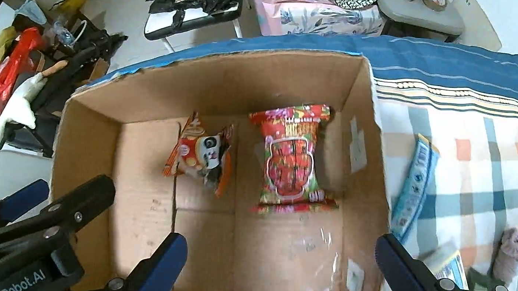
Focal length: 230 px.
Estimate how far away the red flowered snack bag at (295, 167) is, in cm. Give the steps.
Physical span ≈ 10.0 cm
Opposite edges: (289, 106), (300, 207)
Apparent span = √((300 - 289)² + (207 - 106)²) = 102 px
Distance from the camera = focal length × physical span / apparent span = 230 × 10.0 / 102 = 22.5 cm
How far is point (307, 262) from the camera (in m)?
0.228
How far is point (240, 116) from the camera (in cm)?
25.8
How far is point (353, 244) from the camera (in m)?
0.191
